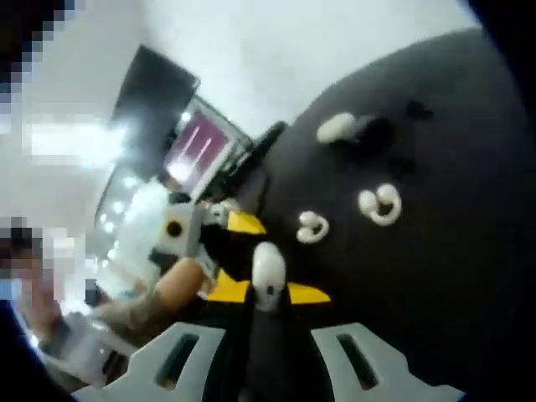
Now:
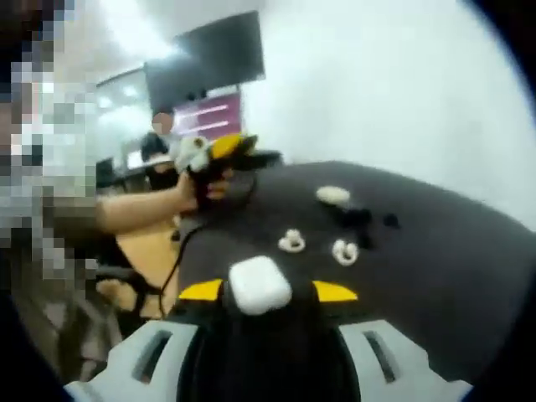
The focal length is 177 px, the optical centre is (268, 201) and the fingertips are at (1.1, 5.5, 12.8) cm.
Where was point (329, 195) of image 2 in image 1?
[329, 132]
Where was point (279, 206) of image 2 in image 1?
[291, 187]
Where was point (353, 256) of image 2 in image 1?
[395, 205]
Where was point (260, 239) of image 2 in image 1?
[285, 243]
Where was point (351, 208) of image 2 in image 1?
[358, 130]
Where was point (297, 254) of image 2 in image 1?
[323, 241]
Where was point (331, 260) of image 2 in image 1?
[368, 226]
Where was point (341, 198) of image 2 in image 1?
[342, 126]
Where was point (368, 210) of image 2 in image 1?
[381, 119]
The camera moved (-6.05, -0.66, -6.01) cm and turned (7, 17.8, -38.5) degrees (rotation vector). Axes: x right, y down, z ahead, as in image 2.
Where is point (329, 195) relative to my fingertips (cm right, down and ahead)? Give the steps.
Same point in image 1: (329, 132)
Lens distortion: too large to triangulate
Depth ~ 30.1 cm
Right of the camera ~ 10.7 cm
Down from the camera ~ -1.0 cm
Offset = (right, down, depth) - fingertips = (10.7, -1.0, 30.1) - (1.1, 5.5, 12.8) = (9.6, -6.5, 17.3) cm
Is that point where the fingertips would close? no
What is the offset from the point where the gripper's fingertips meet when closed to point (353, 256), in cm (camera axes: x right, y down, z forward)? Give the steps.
Same point in image 1: (395, 205)
Lens distortion: noticeable, but triangulation still works here
Without the rotation = (395, 205) rotated by (-7, -17.8, 38.5) degrees = (299, 277)
Shift in x = 299 - 353 = -54 px
Pixels from centre = 299 - 268 = 31 px
Depth = (focal length * move right - pixels from centre * move ahead) / shift = (177 * (-6.05) - 31 * (-6.01)) / (-54) = (-1070.85 - (-186.31)) / (-54) = -884.54 / (-54) = 16.4 cm
Right of the camera ~ 8.9 cm
Down from the camera ~ 5.8 cm
Offset = (right, down, depth) - fingertips = (8.9, 5.8, 16.4) - (1.1, 5.5, 12.8) = (7.8, 0.3, 3.6) cm
Is that point where the fingertips would close? no
